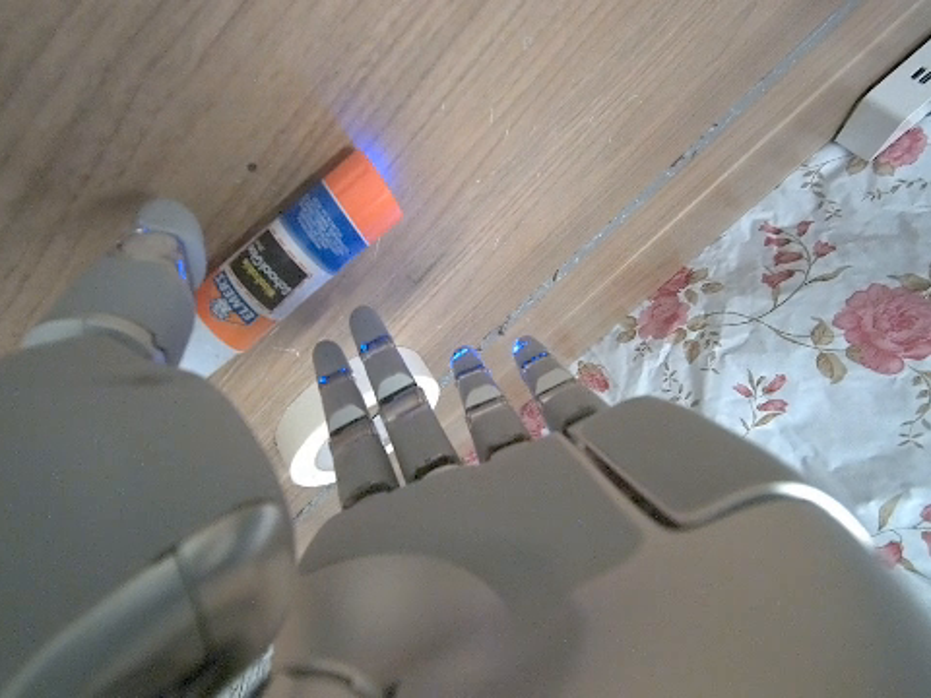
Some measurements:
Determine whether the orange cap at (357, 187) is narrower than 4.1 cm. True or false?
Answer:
true
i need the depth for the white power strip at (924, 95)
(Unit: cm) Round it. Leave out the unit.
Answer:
42
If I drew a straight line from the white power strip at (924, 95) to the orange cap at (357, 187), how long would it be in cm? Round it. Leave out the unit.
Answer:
60
